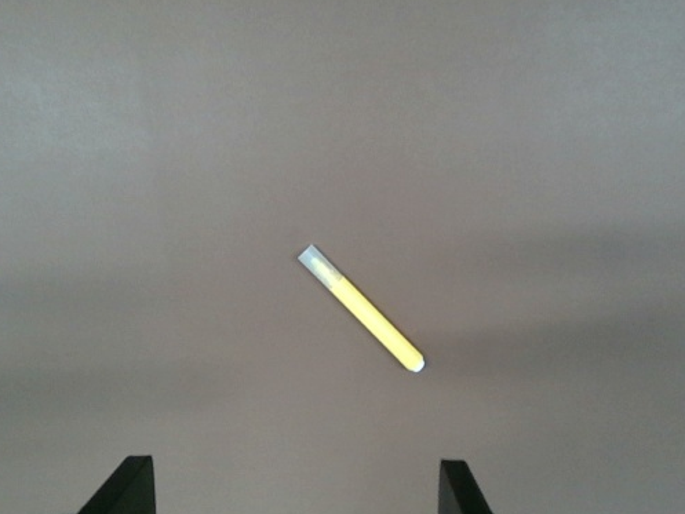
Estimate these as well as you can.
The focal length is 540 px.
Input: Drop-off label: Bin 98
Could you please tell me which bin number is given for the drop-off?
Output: Bin 98
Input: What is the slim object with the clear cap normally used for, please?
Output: Writing, drawing or colouring
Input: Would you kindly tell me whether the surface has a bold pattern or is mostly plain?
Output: Mostly plain
Input: Report the point-to-point distance between the yellow pen at (361,312) and the surface at (221,287).
Output: 11.4 cm.
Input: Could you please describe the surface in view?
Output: It is a plain, flat, greyish-brown surface with some soft shadows across it.
